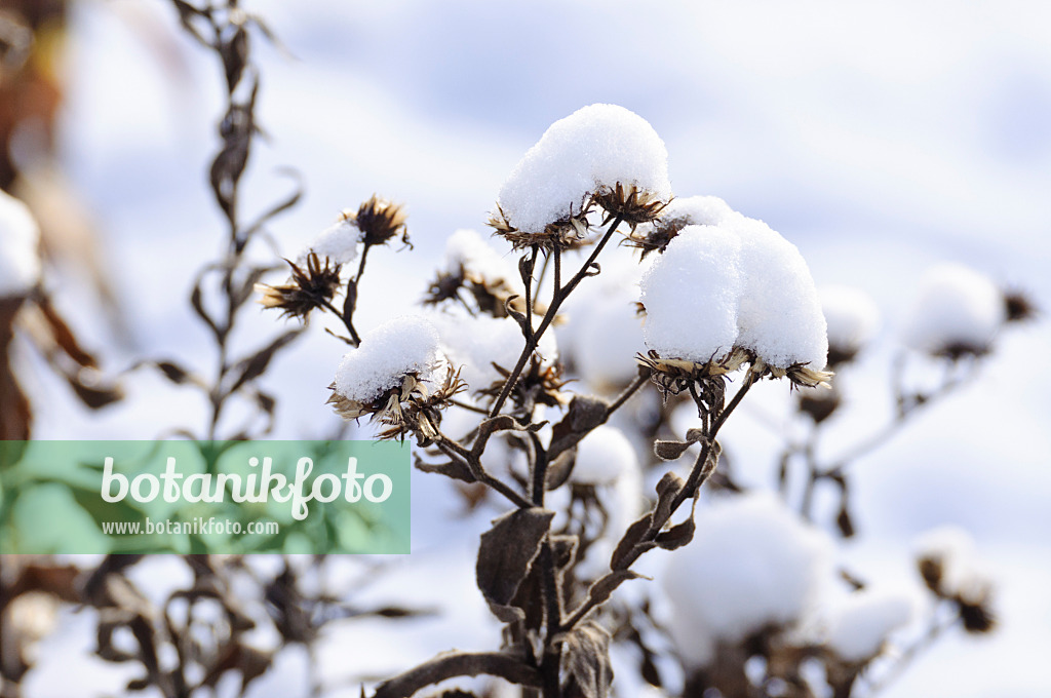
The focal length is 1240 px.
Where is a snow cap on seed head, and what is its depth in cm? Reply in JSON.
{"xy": [583, 167], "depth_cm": 27.8}
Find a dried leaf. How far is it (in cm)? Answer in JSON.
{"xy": [510, 552], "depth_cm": 28.8}
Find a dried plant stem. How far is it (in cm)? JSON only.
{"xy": [675, 504], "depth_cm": 28.2}
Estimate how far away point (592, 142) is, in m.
0.281
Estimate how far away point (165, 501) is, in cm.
42.5
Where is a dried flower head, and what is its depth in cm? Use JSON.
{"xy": [403, 405], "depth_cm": 27.8}
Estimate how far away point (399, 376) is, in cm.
27.3
